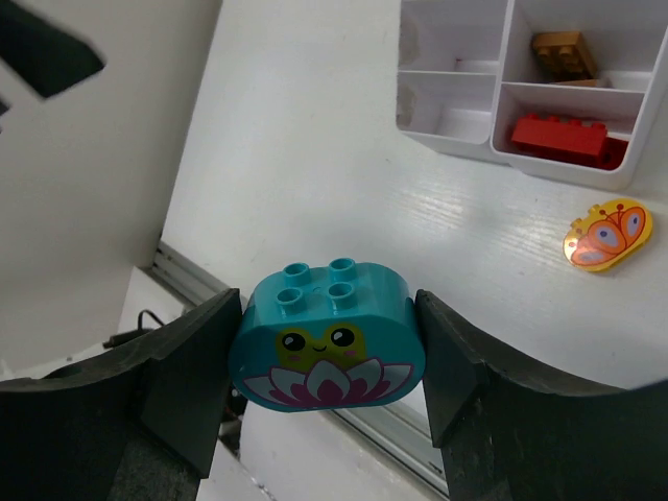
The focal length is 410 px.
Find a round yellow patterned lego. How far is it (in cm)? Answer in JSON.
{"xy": [599, 240], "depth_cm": 30.6}
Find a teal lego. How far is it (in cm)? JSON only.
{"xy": [328, 339], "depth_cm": 12.0}
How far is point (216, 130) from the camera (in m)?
0.676
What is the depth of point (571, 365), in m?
0.338
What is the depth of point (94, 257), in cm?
73.8
